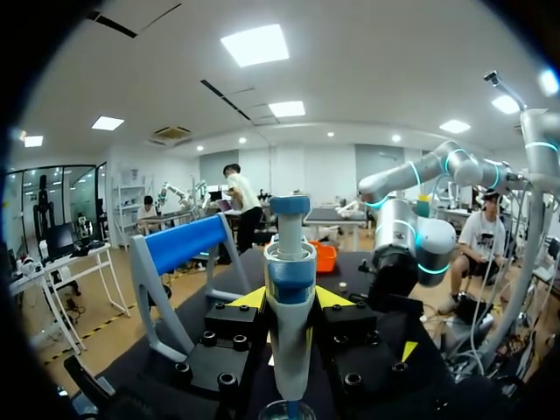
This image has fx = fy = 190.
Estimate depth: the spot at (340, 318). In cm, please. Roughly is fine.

7

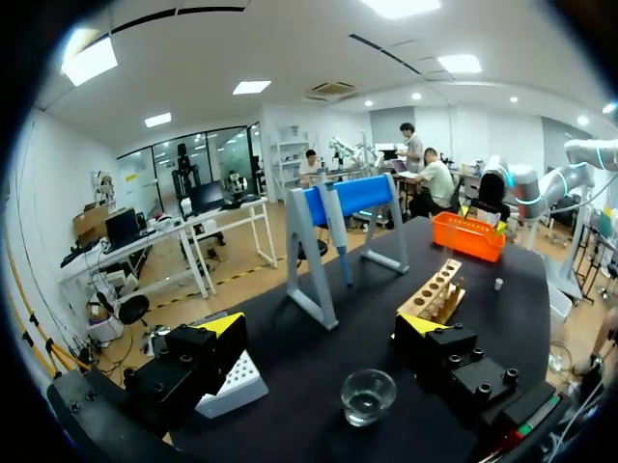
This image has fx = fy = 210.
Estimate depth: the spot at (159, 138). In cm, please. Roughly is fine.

359

